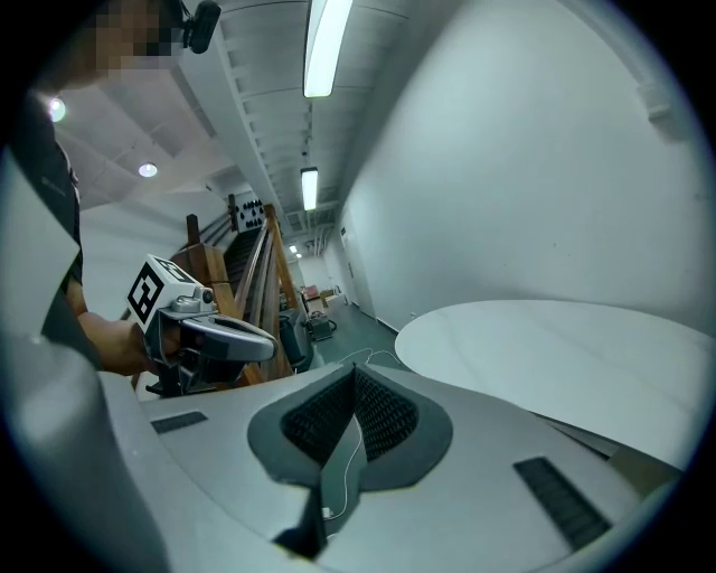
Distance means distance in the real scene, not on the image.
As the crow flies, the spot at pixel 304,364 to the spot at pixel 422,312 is 4.9 ft.
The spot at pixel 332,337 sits 9.2 ft from the camera.
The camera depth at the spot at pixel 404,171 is 3.8 ft.
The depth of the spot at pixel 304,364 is 6.2 ft.
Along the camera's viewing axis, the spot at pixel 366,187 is 6.1 ft out.
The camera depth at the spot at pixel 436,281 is 4.0 ft.
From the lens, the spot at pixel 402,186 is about 4.1 ft away.
